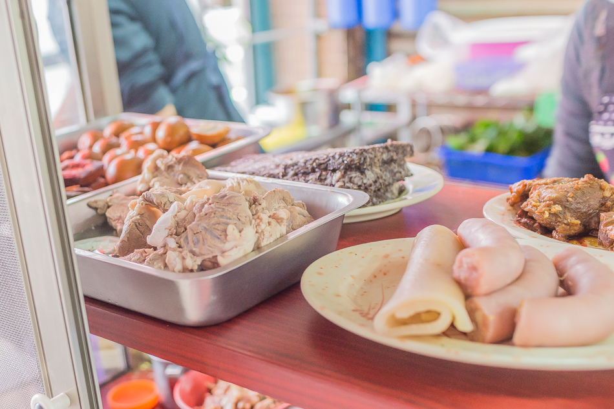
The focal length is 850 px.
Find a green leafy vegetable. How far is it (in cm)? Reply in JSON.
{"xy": [503, 137], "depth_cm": 221.7}
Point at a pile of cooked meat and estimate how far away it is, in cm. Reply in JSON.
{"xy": [196, 216], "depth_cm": 78.7}
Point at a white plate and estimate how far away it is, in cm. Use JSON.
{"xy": [509, 221], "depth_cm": 90.5}
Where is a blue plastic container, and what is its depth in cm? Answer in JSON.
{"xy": [492, 166], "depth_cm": 220.0}
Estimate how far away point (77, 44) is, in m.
1.638
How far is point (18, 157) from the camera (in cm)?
70.5
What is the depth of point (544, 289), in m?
0.705
